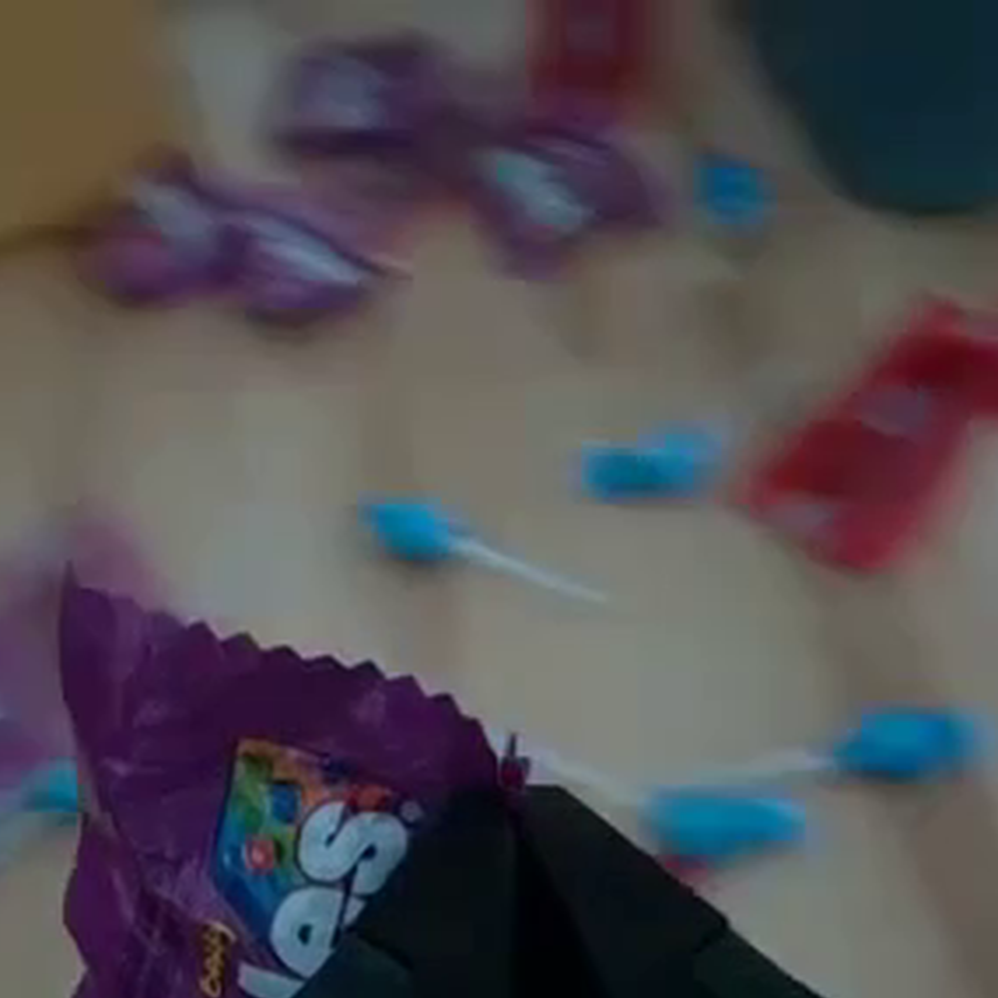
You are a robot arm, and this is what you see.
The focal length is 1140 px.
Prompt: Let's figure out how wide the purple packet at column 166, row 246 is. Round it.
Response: 7 cm.

